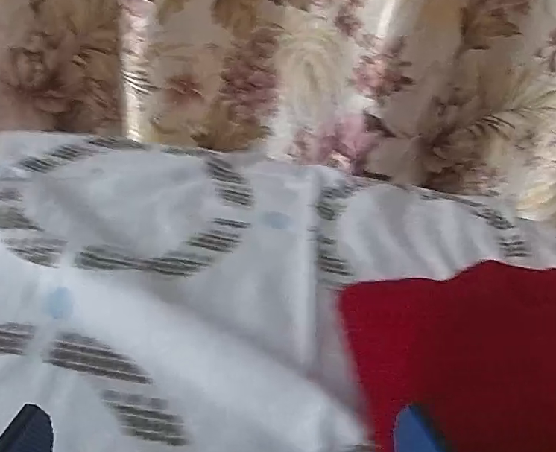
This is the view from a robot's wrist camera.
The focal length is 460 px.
d(the bare cloth at [109, 330], point [197, 254])	7 cm.
distance from camera to the bare cloth at [109, 330]	19 cm.
range to point [373, 438]	16 cm.
depth reading for point [521, 404]	17 cm.
camera range gap point [336, 205] over point [487, 353]	11 cm.
point [536, 167] distance from lens	44 cm.
